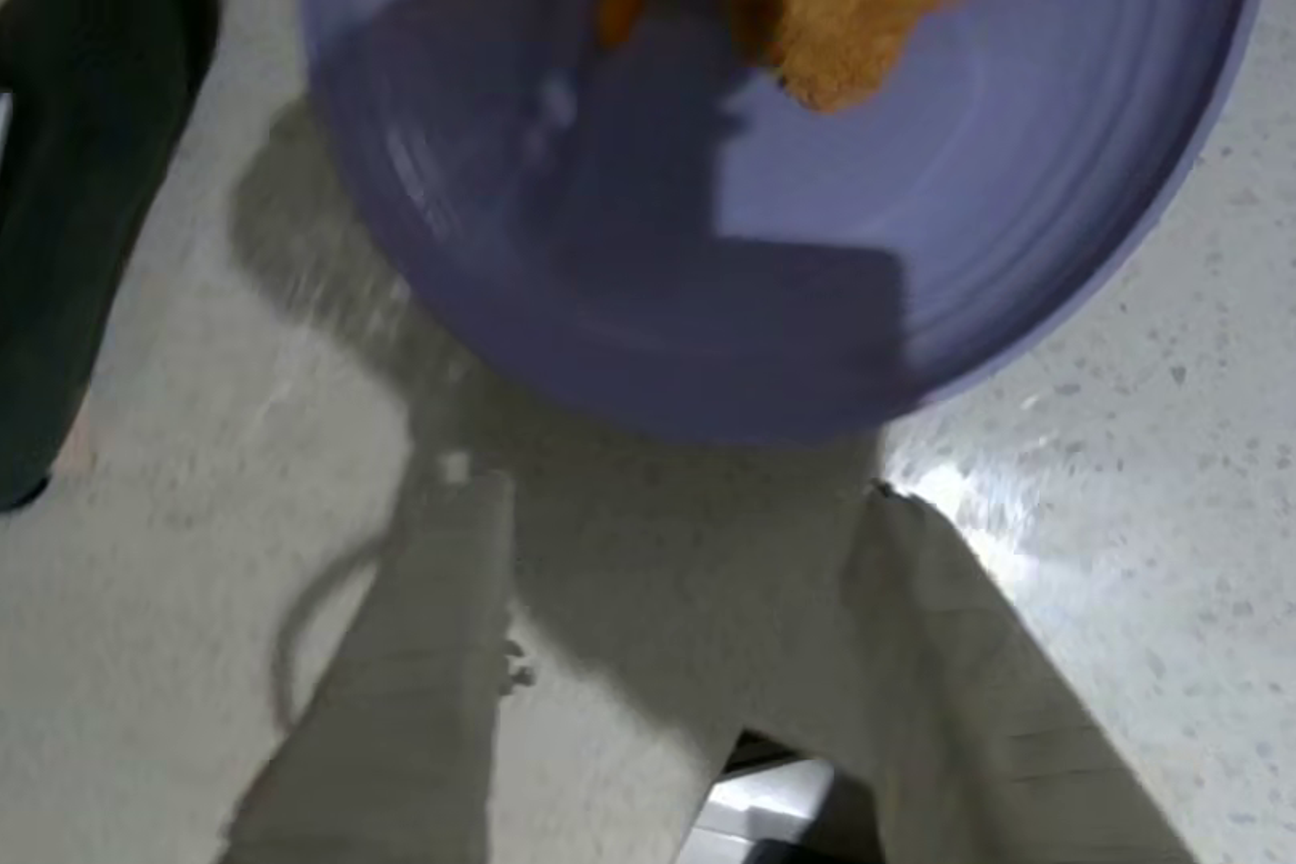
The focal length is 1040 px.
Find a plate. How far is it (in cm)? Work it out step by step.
Position in the image: (674, 279)
Edge pixels: (361, 216), (1160, 216)
Size in pixels = 1160 − 361 = 799 px
Real size ≈ 17.4 cm
Depth = focal length × real size / size in pixels = 1040 × 17.4 / 799 = 22.6 cm
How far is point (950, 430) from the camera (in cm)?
25.6
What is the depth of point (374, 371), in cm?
28.2
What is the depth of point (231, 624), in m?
0.308
